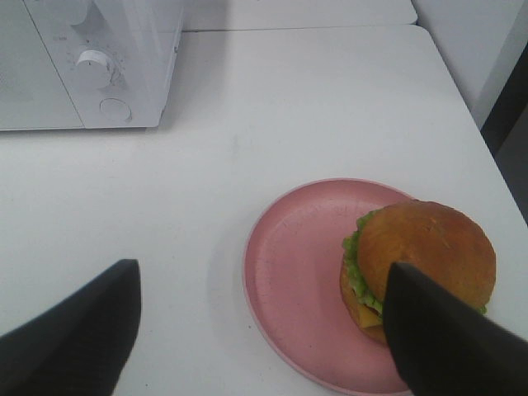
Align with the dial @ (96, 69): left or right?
left
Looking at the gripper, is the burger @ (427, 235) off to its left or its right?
right
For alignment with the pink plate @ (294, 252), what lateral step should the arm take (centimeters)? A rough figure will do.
right by 3
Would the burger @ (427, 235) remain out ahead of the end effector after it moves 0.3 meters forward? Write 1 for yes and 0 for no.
0
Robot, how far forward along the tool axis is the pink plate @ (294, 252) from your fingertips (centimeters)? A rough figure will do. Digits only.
26
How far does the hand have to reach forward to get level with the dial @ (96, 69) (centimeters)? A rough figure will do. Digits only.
35
